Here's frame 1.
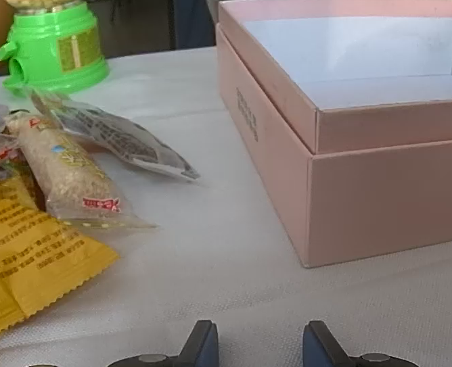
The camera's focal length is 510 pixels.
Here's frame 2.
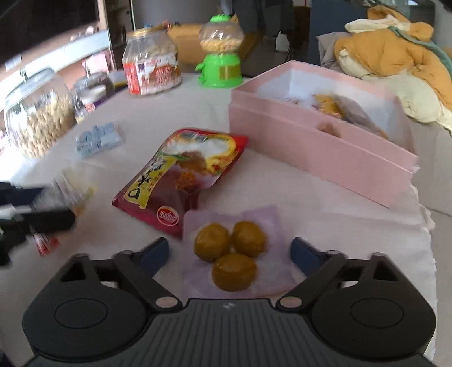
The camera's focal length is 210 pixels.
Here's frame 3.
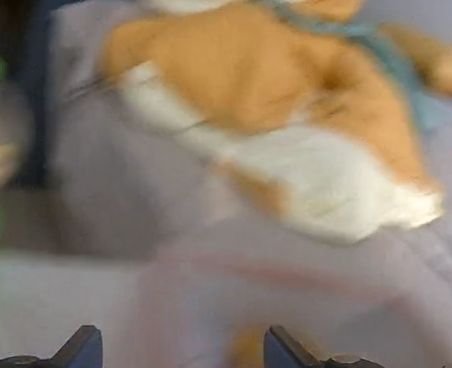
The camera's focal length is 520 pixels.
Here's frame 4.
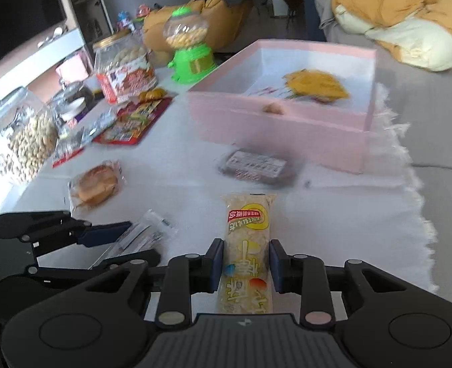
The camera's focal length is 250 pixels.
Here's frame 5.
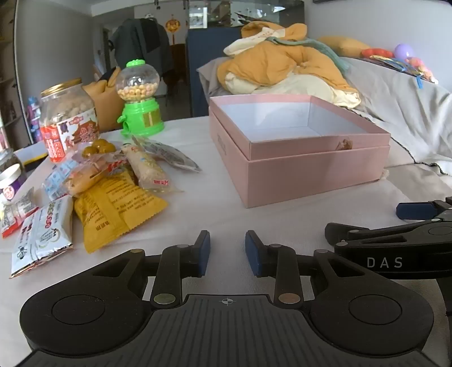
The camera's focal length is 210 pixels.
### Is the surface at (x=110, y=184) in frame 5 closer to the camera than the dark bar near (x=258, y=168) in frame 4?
yep

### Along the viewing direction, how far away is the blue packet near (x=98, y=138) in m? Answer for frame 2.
about 0.254 m

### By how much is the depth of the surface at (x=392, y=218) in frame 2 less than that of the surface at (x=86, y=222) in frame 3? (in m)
0.933 m

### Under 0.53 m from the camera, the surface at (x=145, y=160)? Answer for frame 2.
yep

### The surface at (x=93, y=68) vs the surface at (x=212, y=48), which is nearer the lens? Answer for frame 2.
the surface at (x=212, y=48)

